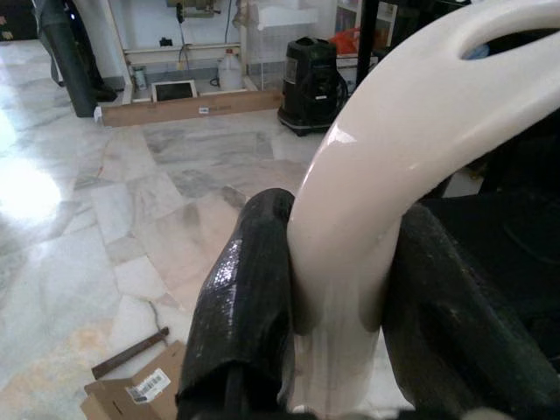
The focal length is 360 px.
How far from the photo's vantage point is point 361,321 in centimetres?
7.6

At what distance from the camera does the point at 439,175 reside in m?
0.09

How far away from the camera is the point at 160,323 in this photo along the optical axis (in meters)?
0.93

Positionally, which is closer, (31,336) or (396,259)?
(396,259)

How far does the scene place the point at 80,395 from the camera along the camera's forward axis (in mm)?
790

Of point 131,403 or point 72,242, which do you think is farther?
point 72,242

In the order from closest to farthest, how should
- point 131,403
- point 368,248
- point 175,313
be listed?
point 368,248 < point 131,403 < point 175,313

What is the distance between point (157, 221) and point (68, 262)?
0.30 m

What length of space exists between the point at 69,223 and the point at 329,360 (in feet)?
4.57

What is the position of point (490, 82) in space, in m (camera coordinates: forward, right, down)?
(0.080, 0.047, -0.027)

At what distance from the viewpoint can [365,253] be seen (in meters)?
0.06

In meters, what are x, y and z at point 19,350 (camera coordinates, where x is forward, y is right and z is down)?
(0.874, -0.644, 0.362)

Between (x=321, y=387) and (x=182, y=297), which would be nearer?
(x=321, y=387)

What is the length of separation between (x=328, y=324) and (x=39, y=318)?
1125mm

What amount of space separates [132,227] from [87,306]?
1.087 ft

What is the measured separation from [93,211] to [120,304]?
1.565 ft

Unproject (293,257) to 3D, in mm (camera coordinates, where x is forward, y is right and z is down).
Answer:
(67, 2, 10)

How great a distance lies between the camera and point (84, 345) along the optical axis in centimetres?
88.4

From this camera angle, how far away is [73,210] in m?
1.31

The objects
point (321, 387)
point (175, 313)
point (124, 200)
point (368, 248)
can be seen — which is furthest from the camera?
point (124, 200)

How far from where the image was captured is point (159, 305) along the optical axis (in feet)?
3.20

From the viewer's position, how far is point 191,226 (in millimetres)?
1240

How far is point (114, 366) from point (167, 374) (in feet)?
0.43
